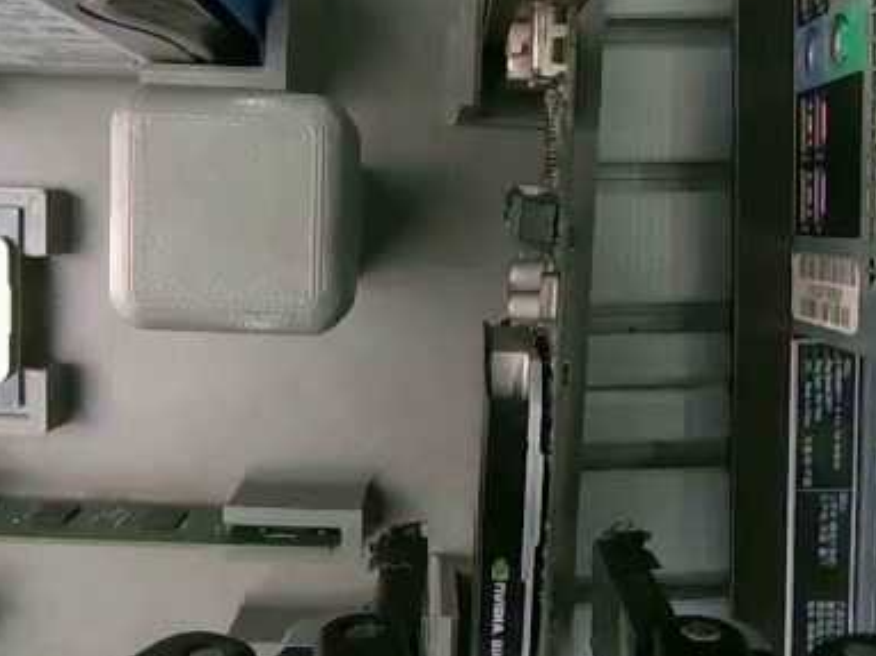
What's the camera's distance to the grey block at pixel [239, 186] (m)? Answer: Roughly 0.106 meters from the viewpoint.
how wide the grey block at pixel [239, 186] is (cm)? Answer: Maybe 3.0 centimeters.
